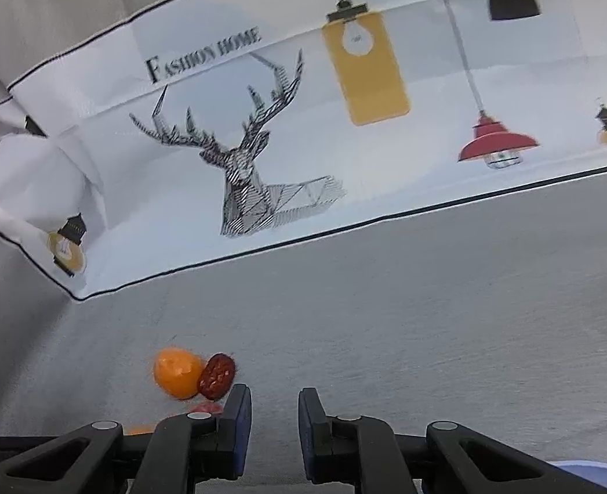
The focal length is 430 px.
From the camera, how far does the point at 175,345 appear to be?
0.325 metres

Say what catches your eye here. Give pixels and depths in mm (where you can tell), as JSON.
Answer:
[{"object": "grey woven tablecloth", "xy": [482, 324], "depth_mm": 250}, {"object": "white printed stag band", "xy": [256, 168]}]

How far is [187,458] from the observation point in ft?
0.244

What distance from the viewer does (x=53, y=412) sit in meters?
0.315

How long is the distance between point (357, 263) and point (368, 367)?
9.2cm

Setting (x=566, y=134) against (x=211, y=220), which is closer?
(x=566, y=134)

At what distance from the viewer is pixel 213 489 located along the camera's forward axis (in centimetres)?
22.7

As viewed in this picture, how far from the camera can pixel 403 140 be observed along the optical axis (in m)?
0.402

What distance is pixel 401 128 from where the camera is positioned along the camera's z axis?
405mm

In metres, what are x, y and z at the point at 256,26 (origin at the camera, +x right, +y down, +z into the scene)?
(-0.044, -0.225, 0.400)

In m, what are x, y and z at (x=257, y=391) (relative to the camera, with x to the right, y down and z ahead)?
(-0.030, 0.094, 0.272)

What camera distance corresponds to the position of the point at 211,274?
37.6 centimetres

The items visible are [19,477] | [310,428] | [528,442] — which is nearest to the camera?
[19,477]

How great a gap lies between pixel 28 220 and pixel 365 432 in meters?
0.418

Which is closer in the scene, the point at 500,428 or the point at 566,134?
the point at 500,428

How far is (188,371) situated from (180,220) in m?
0.216

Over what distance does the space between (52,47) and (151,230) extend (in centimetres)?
25.6

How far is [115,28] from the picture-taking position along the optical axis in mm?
403
